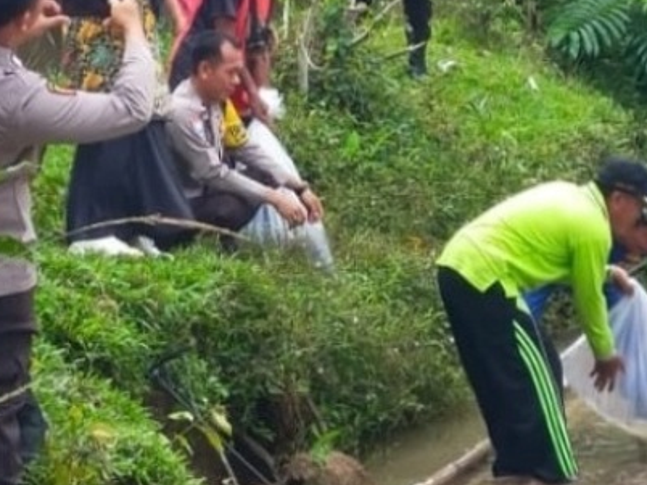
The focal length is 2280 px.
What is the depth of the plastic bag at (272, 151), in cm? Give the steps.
Edges: (249, 122), (300, 180)
Physical size ≈ 29.6 cm
Apparent size = √((300 − 249)² + (180 − 122)²) = 77 px
Distance = focal length × physical size / apparent size = 2280 × 29.6 / 77 = 876.5 cm
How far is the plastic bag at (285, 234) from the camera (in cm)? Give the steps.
Edges: (240, 230), (332, 263)
Physical size ≈ 36.0 cm
Apparent size = √((332 − 240)² + (263 − 230)²) = 98 px
Distance = focal length × physical size / apparent size = 2280 × 36.0 / 98 = 837.6 cm
